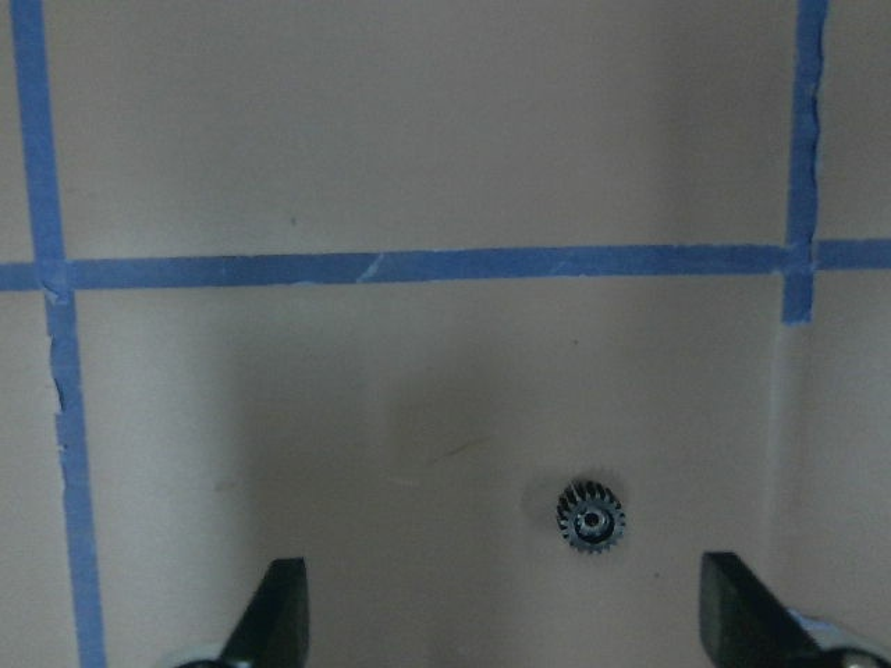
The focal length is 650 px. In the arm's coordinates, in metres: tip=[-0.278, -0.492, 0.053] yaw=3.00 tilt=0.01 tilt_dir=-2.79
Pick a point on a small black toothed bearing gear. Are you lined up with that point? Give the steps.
Small black toothed bearing gear: pixel (589, 508)
Going straight down, the gripper lands at: (485, 486)
Error right in the image ≈ 0.034 m
Error up in the image ≈ -0.007 m
Image right, in the arm's axes = (cos(yaw), sin(yaw)) = (cos(3.00), sin(3.00)) = (-0.990, 0.141)
Image up, in the arm's axes = (-sin(yaw), cos(yaw)) = (-0.141, -0.990)
Move = error right × image right + error up × image up = 0.034 × (-0.990, 0.141) + (-0.007) × (-0.141, -0.990) = (-0.033, 0.012) m
Goal = tip + move = (-0.278, -0.492) + (-0.033, 0.012) = (-0.311, -0.480) m
Length of the move = √((-0.033)² + 0.012²) = 0.035 m
Lined up (within 0.02 m)? 0.035 ≥ 0.02, so no
